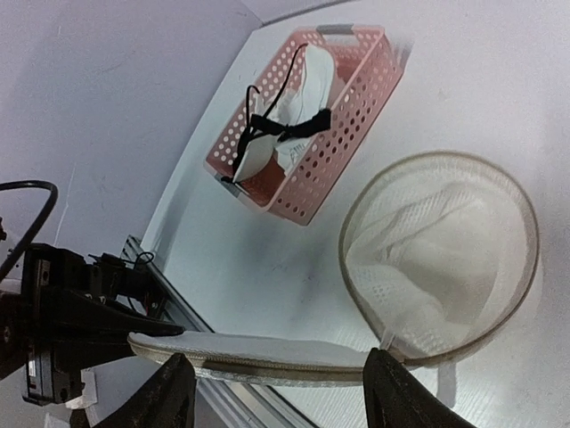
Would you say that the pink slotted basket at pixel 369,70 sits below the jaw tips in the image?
no
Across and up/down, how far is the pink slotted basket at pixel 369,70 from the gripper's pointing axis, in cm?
11.2 cm to the right, then 9.8 cm up
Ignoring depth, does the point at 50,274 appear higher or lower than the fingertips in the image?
higher
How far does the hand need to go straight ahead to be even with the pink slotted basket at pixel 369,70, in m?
0.323 m
